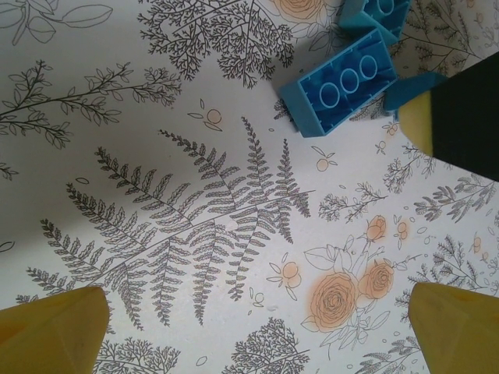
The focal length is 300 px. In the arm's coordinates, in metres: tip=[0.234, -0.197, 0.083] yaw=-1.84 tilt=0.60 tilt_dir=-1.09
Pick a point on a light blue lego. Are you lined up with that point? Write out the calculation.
Light blue lego: at (343, 92)
Where the gripper would land if it went straight down: (196, 247)
Offset right in the image ≈ 0.076 m
Offset up in the image ≈ 0.081 m
Image right, in the arm's axes = (cos(yaw), sin(yaw)) = (cos(-1.84), sin(-1.84)) = (-0.266, -0.964)
Image up, in the arm's axes = (-sin(yaw), cos(yaw)) = (0.964, -0.266)
Move = offset right × image right + offset up × image up = 0.076 × (-0.266, -0.964) + 0.081 × (0.964, -0.266) = (0.058, -0.095) m
Target = tip + move = (0.234, -0.197) + (0.058, -0.095) = (0.292, -0.292) m
Distance to move = √(0.058² + (-0.095)²) = 0.111 m
Lined up (within 0.02 m)? 0.111 ≥ 0.02, so no
